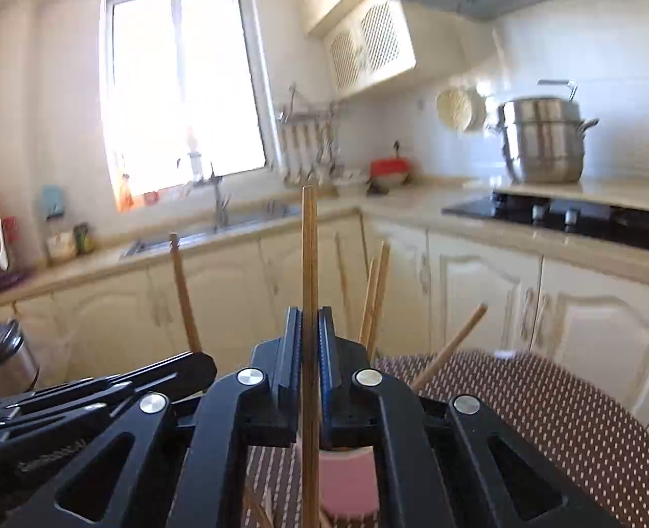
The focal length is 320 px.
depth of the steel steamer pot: 650 millimeters
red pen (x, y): Not in frame
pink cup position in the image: (349, 484)
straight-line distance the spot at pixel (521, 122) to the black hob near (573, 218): 313 millimeters
